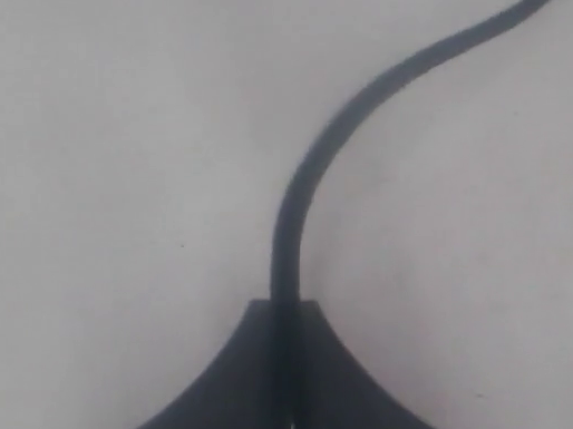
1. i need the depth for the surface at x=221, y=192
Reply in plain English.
In this image, the depth of the surface at x=221, y=192 is roughly 21.6 cm.
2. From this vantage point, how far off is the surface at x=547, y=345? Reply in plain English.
Looking through the camera, the surface at x=547, y=345 is about 19.9 cm away.
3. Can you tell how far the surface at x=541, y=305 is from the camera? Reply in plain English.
The range from the camera to the surface at x=541, y=305 is 20.2 cm.
